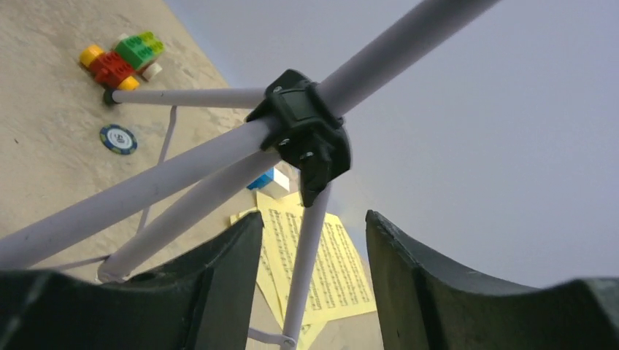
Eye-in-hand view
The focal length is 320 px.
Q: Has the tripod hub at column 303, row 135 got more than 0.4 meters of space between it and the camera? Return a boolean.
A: False
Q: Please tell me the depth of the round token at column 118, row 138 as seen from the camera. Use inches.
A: 14.0 inches from the camera.
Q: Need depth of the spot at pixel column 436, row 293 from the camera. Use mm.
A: Depth: 68 millimeters.
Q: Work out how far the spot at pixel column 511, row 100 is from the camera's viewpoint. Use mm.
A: Looks like 562 millimeters.
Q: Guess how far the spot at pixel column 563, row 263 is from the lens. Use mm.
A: Its depth is about 645 millimeters.
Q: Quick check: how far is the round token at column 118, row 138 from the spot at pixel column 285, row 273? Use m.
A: The distance is about 0.282 meters.
